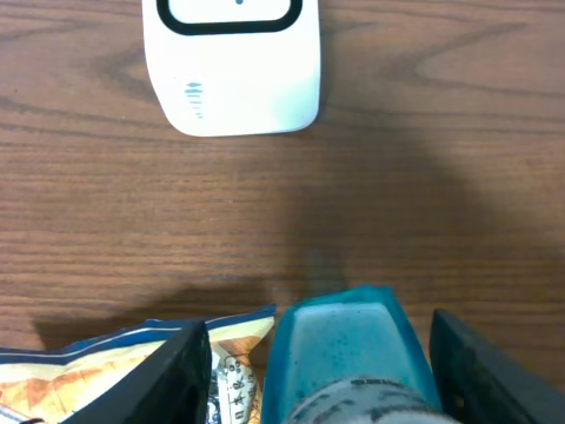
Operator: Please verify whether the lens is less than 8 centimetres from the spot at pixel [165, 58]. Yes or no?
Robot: No
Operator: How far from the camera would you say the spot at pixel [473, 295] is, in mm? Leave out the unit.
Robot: 207
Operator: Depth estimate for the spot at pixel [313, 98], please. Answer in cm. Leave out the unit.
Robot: 20.9
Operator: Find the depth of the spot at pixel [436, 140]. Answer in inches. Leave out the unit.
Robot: 9.4
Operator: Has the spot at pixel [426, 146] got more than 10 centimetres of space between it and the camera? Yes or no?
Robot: Yes
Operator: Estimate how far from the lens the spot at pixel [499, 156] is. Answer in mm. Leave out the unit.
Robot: 234
